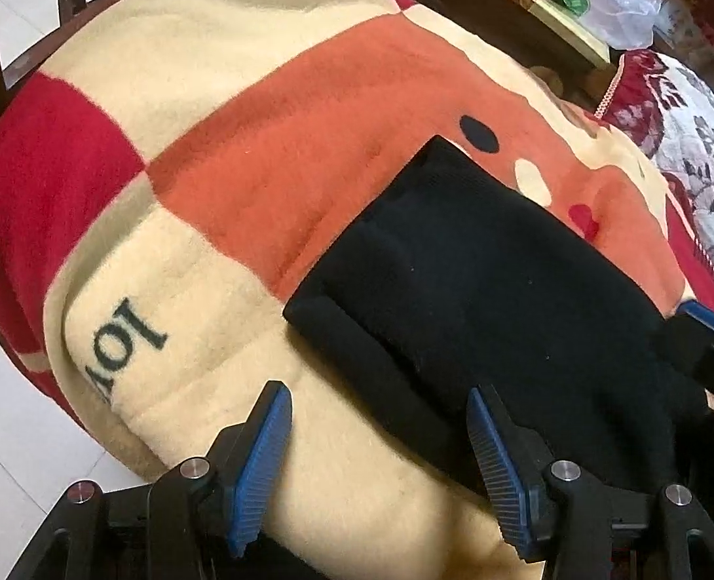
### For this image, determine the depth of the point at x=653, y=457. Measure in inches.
About 5.5 inches.

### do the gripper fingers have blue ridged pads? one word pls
Yes

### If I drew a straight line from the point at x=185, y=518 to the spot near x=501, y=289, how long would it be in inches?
About 5.5 inches.

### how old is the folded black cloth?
Can't tell from a photo.

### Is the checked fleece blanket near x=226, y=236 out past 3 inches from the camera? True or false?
True.

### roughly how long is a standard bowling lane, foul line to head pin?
About 18 m (60 ft)

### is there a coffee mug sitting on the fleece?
No, there's no mug on the fleece.

